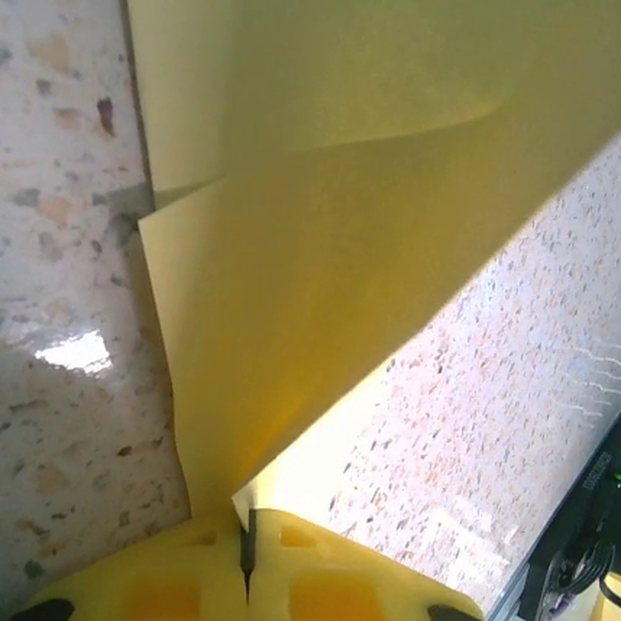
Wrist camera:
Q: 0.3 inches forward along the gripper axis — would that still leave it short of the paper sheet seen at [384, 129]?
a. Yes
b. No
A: a
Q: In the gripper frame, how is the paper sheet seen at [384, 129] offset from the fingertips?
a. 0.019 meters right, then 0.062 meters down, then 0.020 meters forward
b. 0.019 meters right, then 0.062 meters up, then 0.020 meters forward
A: b
